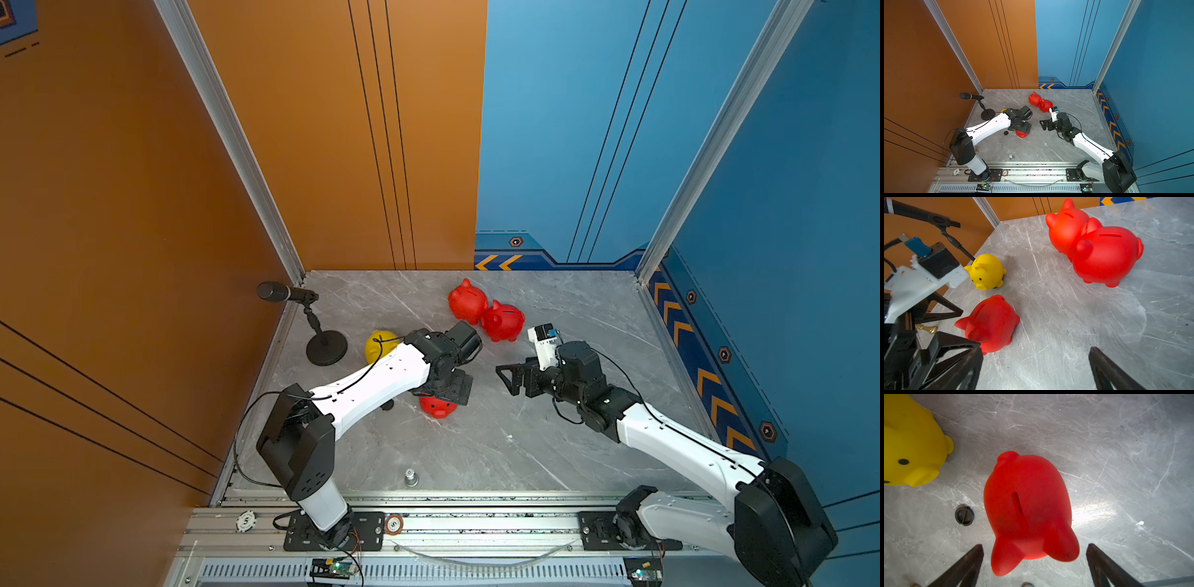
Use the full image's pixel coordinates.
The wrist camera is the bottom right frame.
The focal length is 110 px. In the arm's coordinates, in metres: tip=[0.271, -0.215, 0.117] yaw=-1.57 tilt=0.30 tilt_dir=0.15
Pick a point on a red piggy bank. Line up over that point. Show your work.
Red piggy bank: at (1028, 507)
Going straight down, the gripper lands at: (1035, 548)
Offset right in the image ≈ -0.006 m
Offset up in the image ≈ 0.035 m
Image right, in the arm's axes = (cos(yaw), sin(yaw)) = (cos(-1.57), sin(-1.57)) = (0.001, -1.000)
Image up, in the arm's axes = (-sin(yaw), cos(yaw)) = (1.000, 0.001)
Move = offset right × image right + offset up × image up = -0.006 × (0.001, -1.000) + 0.035 × (1.000, 0.001) = (0.035, 0.006) m
Target = tip + move = (0.271, -0.215) + (0.035, 0.006) = (0.306, -0.209) m
Length of the move = √(0.035² + 0.006²) = 0.036 m
Lined up to begin with (within 0.02 m)? 0.036 ≥ 0.02, so no
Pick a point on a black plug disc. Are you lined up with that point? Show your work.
Black plug disc: at (964, 514)
Going straight down, the gripper lands at: (1035, 548)
Offset right in the image ≈ -0.136 m
Offset up in the image ≈ -0.012 m (measured parallel to the ground, though from here the point appears above the landing spot)
Image right, in the arm's axes = (cos(yaw), sin(yaw)) = (cos(-1.57), sin(-1.57)) = (0.001, -1.000)
Image up, in the arm's axes = (-sin(yaw), cos(yaw)) = (1.000, 0.001)
Move = offset right × image right + offset up × image up = -0.136 × (0.001, -1.000) + (-0.012) × (1.000, 0.001) = (-0.012, 0.136) m
Target = tip + move = (0.271, -0.215) + (-0.012, 0.136) = (0.259, -0.079) m
Length of the move = √((-0.012)² + 0.136²) = 0.137 m
Lined up (within 0.02 m)? 0.137 ≥ 0.02, so no
